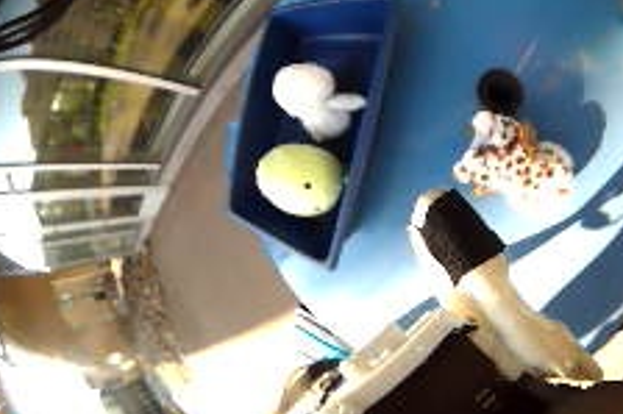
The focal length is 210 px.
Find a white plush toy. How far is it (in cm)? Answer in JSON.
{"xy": [315, 98], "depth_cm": 26.7}
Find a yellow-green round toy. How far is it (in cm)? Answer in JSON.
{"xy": [298, 179], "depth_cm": 27.9}
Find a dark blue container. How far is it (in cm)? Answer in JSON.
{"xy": [368, 65], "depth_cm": 32.4}
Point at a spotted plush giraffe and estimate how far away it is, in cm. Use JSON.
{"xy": [515, 162], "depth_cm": 18.2}
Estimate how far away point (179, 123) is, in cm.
161.2
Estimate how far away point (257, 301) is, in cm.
155.9
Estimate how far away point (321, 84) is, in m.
0.262
